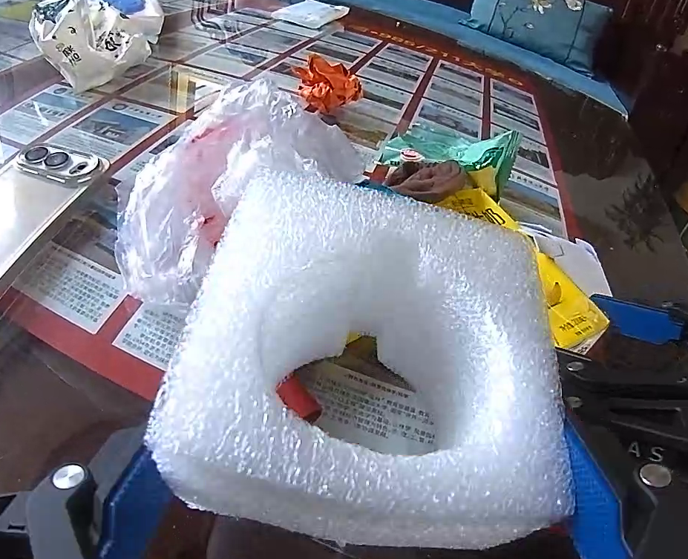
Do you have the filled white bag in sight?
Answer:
yes
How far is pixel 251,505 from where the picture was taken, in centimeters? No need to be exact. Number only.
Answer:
8
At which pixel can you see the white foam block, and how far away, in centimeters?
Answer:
360,353, 22cm
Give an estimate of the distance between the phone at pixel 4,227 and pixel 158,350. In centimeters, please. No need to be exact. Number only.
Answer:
12
